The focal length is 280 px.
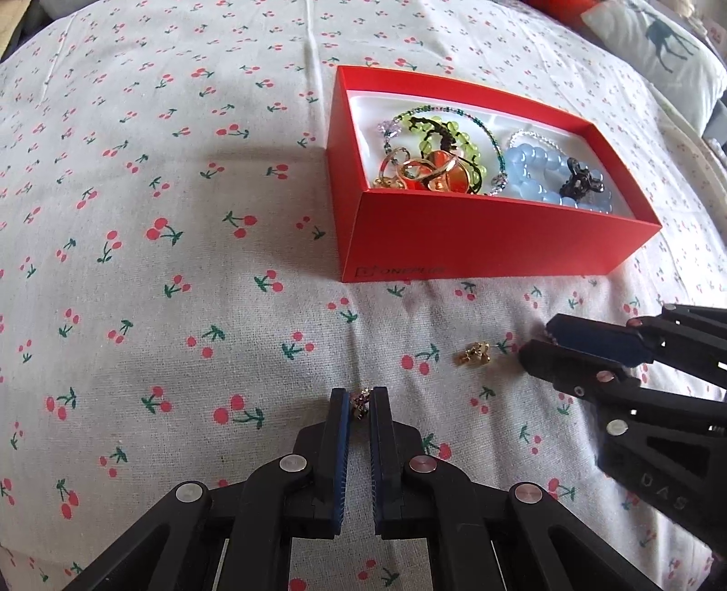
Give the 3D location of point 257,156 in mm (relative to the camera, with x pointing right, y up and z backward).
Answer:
(-57, 80, -160)

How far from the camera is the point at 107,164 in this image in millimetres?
141

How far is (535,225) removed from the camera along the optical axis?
0.398ft

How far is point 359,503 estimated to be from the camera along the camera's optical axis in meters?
0.107

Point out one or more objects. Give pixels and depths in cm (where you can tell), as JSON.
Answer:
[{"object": "gold earring", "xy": [472, 355], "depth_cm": 14.2}, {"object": "red box", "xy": [477, 240], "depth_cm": 12.8}, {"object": "small sparkly earring", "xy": [361, 402]}, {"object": "deer-print pillow", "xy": [658, 41]}, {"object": "blue bead bracelet", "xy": [540, 172]}]

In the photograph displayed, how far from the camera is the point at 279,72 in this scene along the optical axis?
193mm

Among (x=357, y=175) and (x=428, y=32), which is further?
(x=428, y=32)

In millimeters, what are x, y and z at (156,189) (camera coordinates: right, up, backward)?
(-105, 59, -138)

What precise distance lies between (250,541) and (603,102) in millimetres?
551

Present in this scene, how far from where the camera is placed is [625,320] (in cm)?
16.4

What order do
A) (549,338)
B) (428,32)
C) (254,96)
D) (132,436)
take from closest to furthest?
(132,436), (549,338), (254,96), (428,32)

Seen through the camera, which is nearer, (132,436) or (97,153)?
(132,436)

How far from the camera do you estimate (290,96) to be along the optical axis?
18.3cm

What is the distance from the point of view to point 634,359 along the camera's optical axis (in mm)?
114

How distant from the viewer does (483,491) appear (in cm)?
6.9

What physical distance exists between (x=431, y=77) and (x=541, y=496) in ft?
0.600

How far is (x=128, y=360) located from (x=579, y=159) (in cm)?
26.7

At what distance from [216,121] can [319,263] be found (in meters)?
0.117
